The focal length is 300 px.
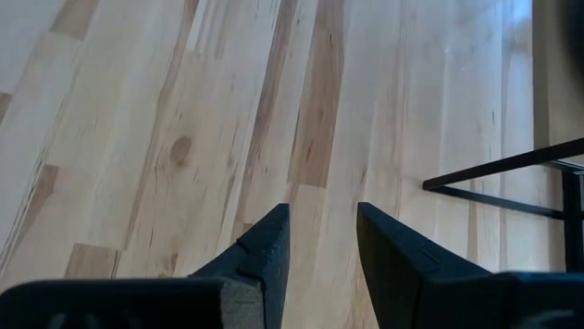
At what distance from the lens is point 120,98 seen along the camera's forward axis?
0.979 feet

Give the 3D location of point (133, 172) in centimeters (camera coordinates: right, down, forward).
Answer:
(-15.1, 0.8, 28.8)

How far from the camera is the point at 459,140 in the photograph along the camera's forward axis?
36.9cm

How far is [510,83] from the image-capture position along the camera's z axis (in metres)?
0.403

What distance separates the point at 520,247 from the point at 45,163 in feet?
1.700

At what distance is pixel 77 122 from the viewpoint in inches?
11.27

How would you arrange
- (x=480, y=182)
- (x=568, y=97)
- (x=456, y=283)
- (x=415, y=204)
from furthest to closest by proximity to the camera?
(x=480, y=182), (x=415, y=204), (x=568, y=97), (x=456, y=283)

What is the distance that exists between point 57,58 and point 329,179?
0.296 meters

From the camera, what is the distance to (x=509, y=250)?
353mm

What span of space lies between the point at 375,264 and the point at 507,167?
0.698 ft

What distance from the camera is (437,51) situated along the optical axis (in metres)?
0.388

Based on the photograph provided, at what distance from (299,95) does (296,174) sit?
89 mm

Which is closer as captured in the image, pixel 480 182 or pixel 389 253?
pixel 389 253

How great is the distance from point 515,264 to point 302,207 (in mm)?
269

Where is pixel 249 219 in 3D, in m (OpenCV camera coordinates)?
(-0.042, 0.055, 0.301)

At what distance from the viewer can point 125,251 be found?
274 millimetres

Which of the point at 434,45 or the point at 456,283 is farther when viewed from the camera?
the point at 434,45

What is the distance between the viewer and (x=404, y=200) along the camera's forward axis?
338 mm

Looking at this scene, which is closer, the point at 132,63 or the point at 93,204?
the point at 93,204

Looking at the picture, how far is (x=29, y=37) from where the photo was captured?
29.2 centimetres

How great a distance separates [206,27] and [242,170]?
16.4 cm

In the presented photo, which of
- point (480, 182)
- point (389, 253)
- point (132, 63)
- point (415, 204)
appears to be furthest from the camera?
point (480, 182)

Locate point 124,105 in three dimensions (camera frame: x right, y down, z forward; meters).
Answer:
(-0.165, -0.059, 0.298)
